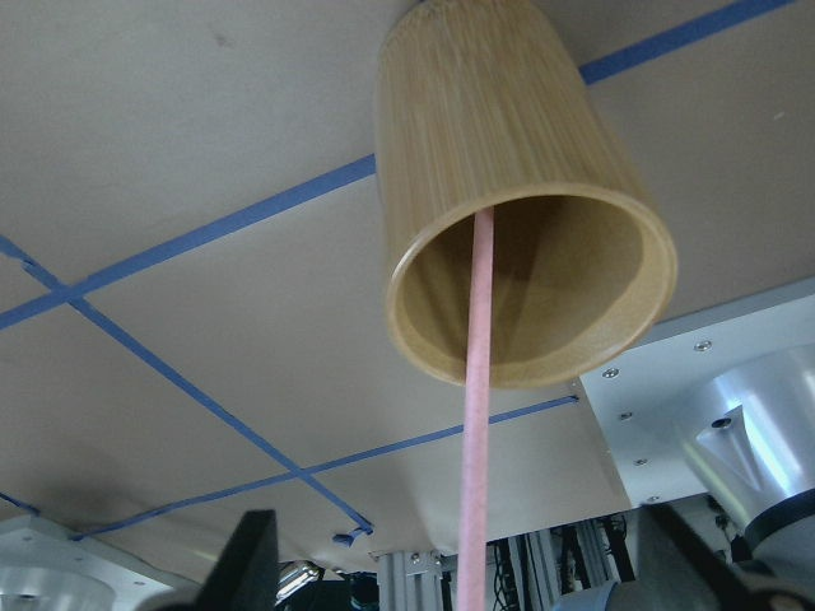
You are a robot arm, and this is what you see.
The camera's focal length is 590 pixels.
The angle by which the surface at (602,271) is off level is 87°.
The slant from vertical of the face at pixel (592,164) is 2°.
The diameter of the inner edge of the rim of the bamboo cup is 8 centimetres.
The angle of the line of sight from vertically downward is 47°.
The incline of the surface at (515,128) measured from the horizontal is 89°.
